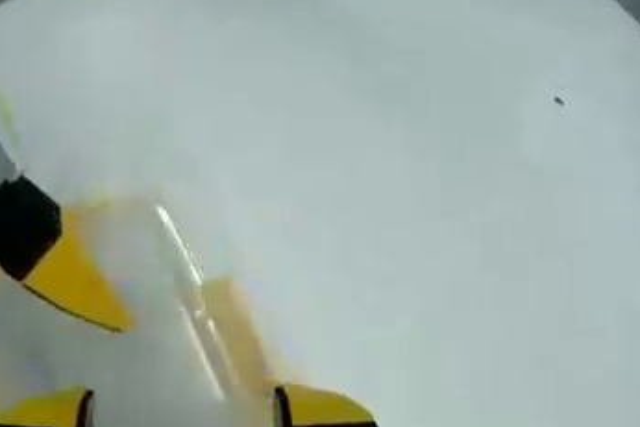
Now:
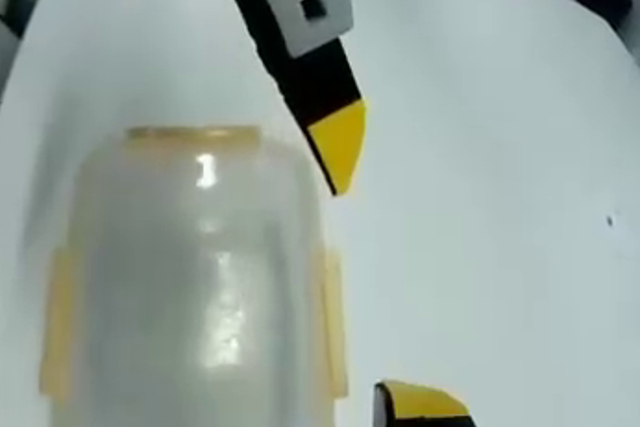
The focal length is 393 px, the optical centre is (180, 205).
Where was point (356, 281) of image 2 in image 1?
[301, 291]
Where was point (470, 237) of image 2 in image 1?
[418, 192]
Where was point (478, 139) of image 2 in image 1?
[394, 85]
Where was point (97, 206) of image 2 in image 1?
[29, 304]
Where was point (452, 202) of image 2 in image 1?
[385, 164]
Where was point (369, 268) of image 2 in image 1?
[311, 272]
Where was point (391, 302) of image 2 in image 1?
[347, 297]
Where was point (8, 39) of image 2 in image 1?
out of view
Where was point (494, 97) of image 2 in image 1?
[400, 33]
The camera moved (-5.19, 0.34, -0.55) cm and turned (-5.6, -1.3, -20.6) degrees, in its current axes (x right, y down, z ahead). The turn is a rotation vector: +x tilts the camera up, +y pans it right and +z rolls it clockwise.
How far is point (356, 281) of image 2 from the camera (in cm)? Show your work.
In image 1: (301, 291)
Lens distortion: too large to triangulate
Estimated depth ≈ 21.9 cm
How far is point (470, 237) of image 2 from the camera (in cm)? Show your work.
In image 1: (418, 192)
Lens distortion: too large to triangulate
Estimated depth ≈ 22.5 cm
